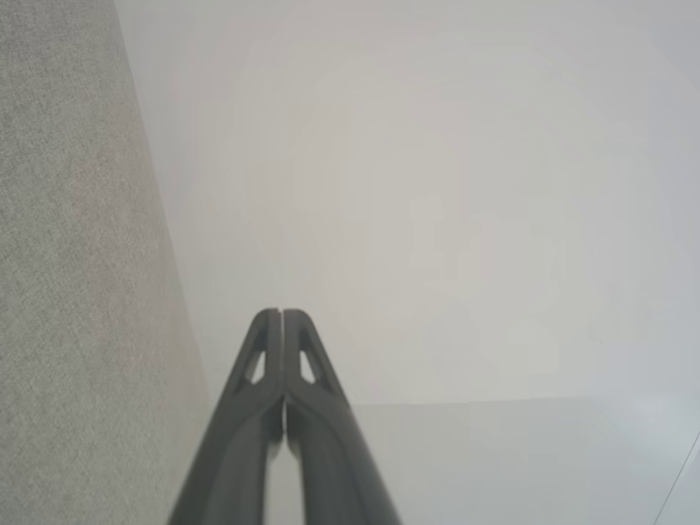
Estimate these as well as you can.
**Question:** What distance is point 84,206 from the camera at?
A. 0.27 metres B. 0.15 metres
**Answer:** A

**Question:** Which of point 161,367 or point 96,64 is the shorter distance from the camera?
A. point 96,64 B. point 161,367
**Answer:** A

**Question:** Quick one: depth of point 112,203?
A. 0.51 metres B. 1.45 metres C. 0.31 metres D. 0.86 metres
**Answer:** C

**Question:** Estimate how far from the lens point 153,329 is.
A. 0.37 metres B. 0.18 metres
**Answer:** A

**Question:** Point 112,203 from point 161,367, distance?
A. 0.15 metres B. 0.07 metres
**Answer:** A

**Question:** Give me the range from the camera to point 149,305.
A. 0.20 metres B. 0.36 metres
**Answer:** B

